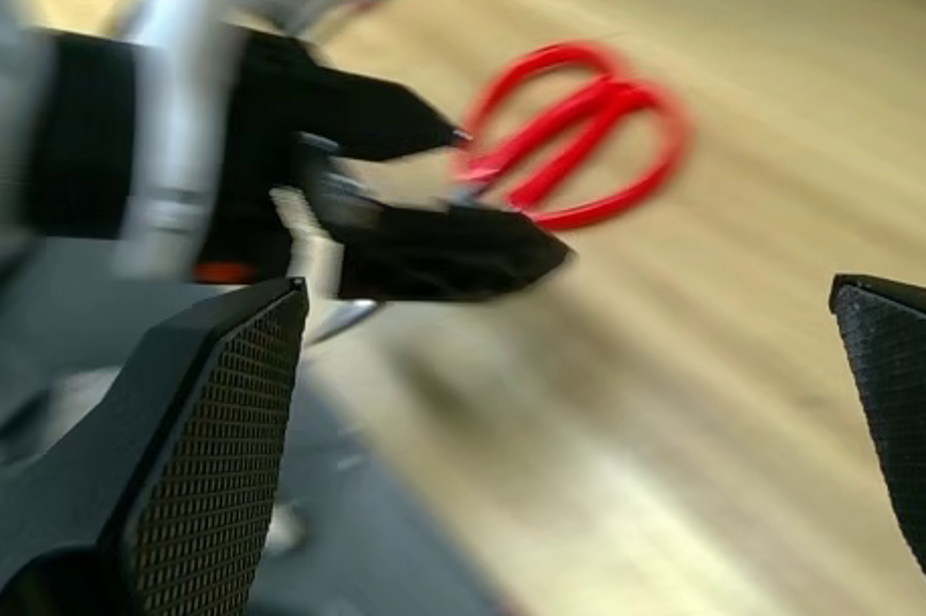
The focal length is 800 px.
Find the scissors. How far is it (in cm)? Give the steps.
Position in the image: (613, 95)
Opposite edges: (473, 108), (677, 168)
Size in pixels = √((677 − 473)² + (168 − 108)²) = 213 px
True size ≈ 8.9 cm
Depth = focal length × true size ÷ size in pixels = 800 × 8.9 ÷ 213 = 33.4 cm
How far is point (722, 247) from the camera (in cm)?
27.8
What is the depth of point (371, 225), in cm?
19.4
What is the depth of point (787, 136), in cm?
29.5
